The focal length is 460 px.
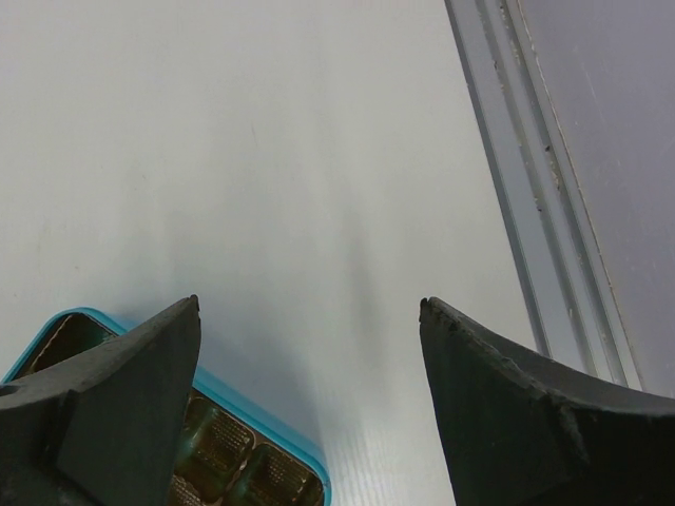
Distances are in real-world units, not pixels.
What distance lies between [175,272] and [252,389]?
0.096m

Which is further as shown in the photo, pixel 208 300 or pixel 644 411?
pixel 208 300

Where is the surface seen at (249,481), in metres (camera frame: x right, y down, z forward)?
(-0.053, 0.137, 0.270)

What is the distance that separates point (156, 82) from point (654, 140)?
0.360 meters

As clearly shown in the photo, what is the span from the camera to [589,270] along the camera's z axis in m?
0.356

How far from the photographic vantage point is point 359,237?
32.6 cm

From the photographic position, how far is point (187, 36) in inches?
14.37

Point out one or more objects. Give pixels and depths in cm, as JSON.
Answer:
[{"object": "metal rail", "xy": [522, 190], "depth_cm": 35.6}]

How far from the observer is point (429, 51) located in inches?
14.66

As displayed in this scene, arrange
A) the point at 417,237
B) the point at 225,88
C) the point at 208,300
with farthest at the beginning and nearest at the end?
the point at 225,88
the point at 417,237
the point at 208,300

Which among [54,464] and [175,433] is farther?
[175,433]

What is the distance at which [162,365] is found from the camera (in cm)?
10.9

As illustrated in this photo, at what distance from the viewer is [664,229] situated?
315 mm

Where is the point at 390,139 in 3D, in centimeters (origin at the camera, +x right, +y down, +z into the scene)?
(4.0, -8.6, 34.9)

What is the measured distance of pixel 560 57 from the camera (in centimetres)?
39.0

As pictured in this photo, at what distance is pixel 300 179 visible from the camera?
336mm

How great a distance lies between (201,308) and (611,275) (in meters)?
0.308

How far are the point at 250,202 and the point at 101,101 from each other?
0.146m
